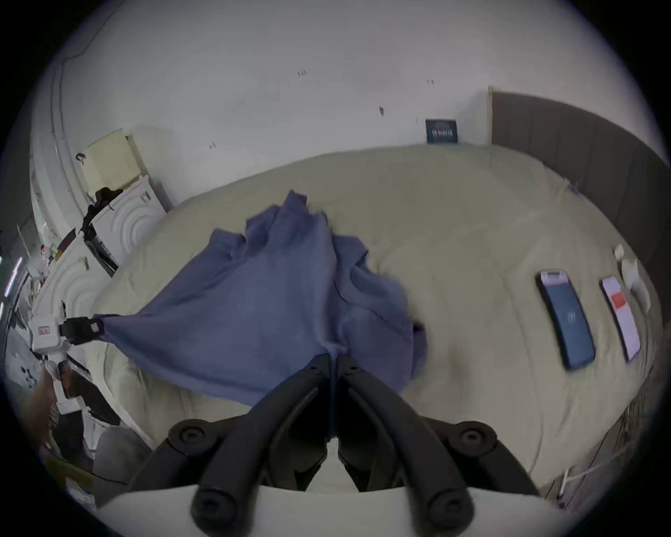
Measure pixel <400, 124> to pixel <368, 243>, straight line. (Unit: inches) roughly 35.2 in
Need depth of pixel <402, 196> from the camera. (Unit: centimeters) roughly 40.4 cm
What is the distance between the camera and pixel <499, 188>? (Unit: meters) roughly 0.351 m
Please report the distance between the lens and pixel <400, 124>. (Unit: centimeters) roughly 80.2 cm
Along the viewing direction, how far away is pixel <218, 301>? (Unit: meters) roughly 0.267 m
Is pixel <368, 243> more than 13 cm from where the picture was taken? yes
